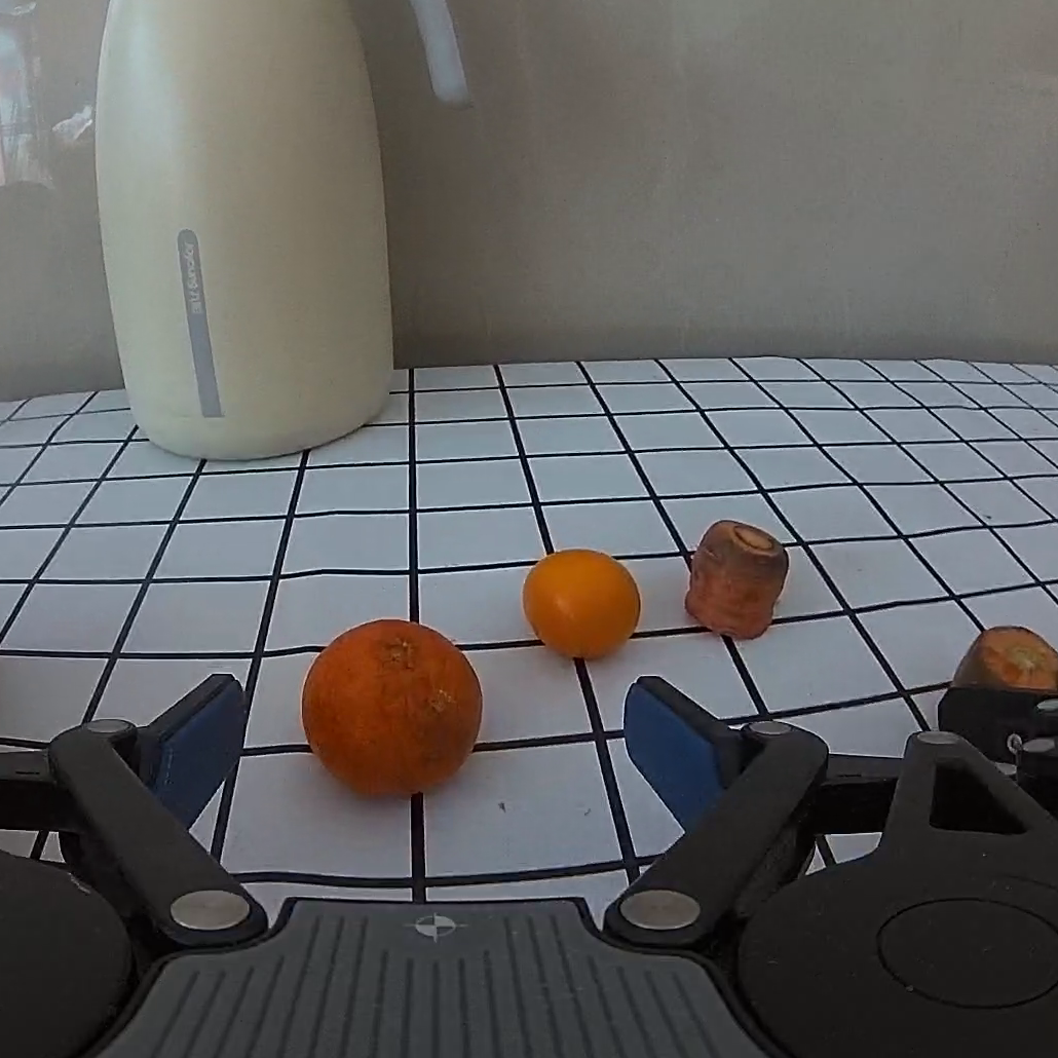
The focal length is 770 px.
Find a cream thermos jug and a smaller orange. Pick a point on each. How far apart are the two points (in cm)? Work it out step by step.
Cream thermos jug: pixel (233, 112), depth ~ 26.5 cm
Smaller orange: pixel (581, 603), depth ~ 20.5 cm
Gap across the image ~ 21.5 cm
Depth gap = 26.5 - 20.5 = 6.0 cm
Total distance = sqrt(gap across the image**2 + depth gap**2) = sqrt(21.5**2 + 6.0**2) = 22.3 cm
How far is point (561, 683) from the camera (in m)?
0.208
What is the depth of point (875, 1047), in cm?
3.9
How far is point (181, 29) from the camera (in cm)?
24.9
